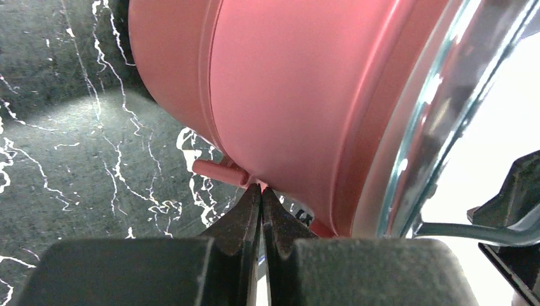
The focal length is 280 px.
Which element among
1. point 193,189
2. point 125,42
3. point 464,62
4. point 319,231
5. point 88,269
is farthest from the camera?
point 193,189

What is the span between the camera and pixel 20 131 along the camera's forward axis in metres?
0.154

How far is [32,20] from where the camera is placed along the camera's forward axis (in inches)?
5.43

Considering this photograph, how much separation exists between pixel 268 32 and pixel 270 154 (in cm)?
4.2

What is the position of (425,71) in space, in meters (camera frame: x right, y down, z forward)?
(0.037, -0.020, 0.064)

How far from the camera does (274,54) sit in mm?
84

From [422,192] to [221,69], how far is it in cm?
7.7

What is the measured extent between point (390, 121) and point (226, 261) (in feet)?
0.177

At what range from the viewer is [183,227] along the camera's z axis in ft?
0.944

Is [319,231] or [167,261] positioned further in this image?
[319,231]

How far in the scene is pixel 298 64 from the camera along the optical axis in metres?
0.080

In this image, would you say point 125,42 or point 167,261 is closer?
point 167,261

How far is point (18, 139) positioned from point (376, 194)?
0.189 meters

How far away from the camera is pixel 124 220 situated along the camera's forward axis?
0.755 ft

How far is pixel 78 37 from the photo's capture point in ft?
0.505

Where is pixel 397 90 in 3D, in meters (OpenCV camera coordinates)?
(0.033, -0.016, 0.068)

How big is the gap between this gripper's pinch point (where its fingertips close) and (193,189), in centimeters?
14.1

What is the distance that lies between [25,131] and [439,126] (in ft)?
0.659

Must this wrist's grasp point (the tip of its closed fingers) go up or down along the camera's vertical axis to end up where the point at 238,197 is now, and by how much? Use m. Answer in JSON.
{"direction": "down", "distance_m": 0.033}

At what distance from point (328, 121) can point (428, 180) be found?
32 millimetres

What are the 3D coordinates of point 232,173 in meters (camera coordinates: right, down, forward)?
(-0.017, 0.009, 0.142)

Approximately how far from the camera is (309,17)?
2.96 inches

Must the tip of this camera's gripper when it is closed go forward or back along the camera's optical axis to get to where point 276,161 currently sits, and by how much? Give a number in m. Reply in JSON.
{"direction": "back", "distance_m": 0.045}

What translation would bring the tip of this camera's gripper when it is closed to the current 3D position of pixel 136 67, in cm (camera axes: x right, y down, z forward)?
(-8.4, -7.7, 3.4)

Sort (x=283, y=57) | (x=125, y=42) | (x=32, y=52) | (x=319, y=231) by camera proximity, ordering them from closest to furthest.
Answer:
(x=283, y=57)
(x=319, y=231)
(x=32, y=52)
(x=125, y=42)

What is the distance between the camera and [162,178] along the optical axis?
23.9cm

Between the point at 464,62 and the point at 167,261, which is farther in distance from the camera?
the point at 464,62
